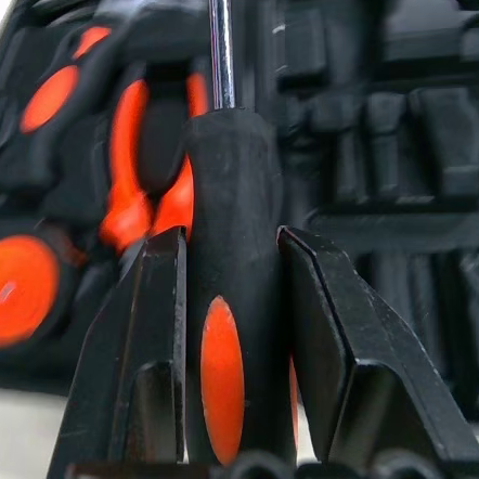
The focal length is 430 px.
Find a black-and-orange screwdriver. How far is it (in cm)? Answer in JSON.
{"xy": [227, 316], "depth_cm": 7.6}
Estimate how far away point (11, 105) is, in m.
0.215
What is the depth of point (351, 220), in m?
0.166
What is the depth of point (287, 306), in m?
0.082
